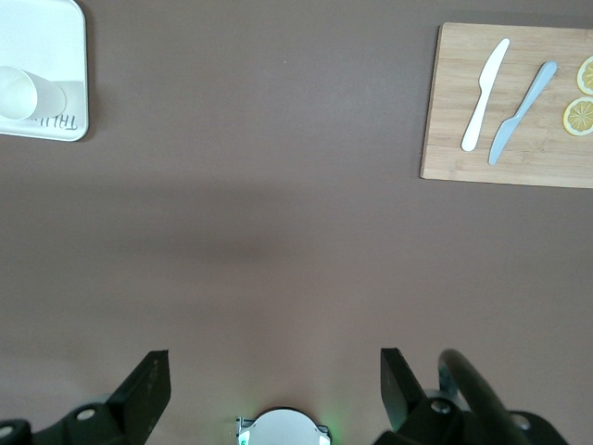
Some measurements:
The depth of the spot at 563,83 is 55.8 centimetres.
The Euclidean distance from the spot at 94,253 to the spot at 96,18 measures 39.5 centimetres.
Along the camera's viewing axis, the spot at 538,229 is 62.2 centimetres out.
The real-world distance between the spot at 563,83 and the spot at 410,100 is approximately 23.6 centimetres.
